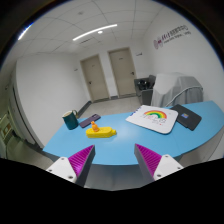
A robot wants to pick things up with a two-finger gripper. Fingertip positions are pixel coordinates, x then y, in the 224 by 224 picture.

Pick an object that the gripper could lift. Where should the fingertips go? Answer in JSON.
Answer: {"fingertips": [[89, 127], [101, 126]]}

